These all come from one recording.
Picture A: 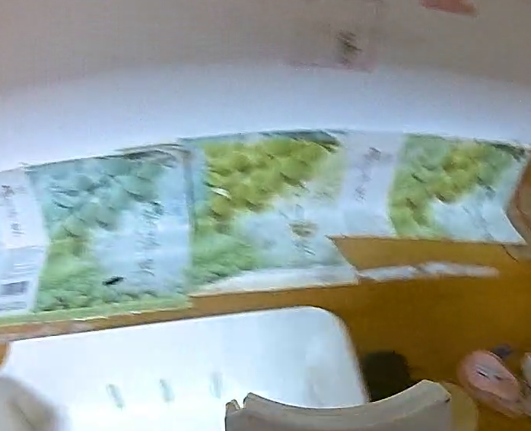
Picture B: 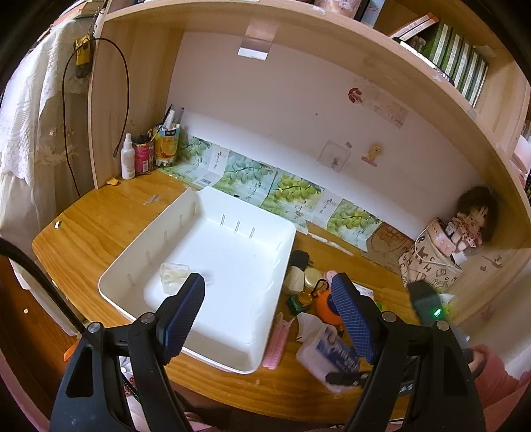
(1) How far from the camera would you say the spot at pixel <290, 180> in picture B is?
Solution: Depth: 58.3cm.
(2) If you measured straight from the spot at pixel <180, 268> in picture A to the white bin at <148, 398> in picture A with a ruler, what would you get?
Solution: That's roughly 14.4cm.
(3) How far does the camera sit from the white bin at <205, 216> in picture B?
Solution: 47.0cm from the camera.
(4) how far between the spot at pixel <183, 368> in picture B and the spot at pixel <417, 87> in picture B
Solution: My estimate is 76.2cm.
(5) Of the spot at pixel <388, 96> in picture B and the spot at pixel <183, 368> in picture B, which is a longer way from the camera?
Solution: The spot at pixel <388, 96> in picture B, it's more distant.
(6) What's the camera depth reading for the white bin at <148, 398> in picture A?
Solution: 30.9cm or so.
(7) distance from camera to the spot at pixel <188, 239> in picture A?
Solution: The spot at pixel <188, 239> in picture A sits about 46.1cm away.
